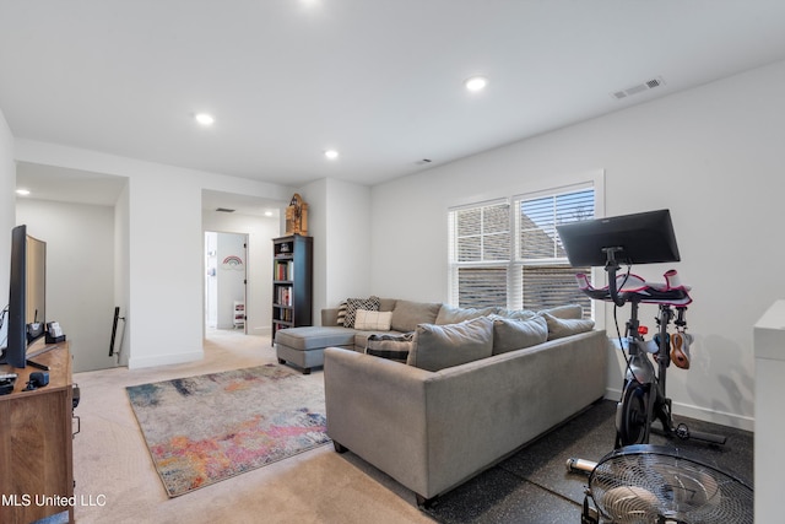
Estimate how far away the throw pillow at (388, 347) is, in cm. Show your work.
Endpoints: (365, 346), (410, 346)
Real size ≈ 25.8 cm
Size in the image = 410 − 365 = 45 px
Focal length ≈ 370 px
Depth = focal length × real size ÷ size in the image = 370 × 25.8 ÷ 45 = 212.1 cm
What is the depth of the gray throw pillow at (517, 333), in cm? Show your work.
Endpoints: (493, 336), (548, 334)
Real size ≈ 34.8 cm
Size in the image = √((548 − 493)² + (336 − 334)²) = 55 px
Depth = focal length × real size ÷ size in the image = 370 × 34.8 ÷ 55 = 234.1 cm
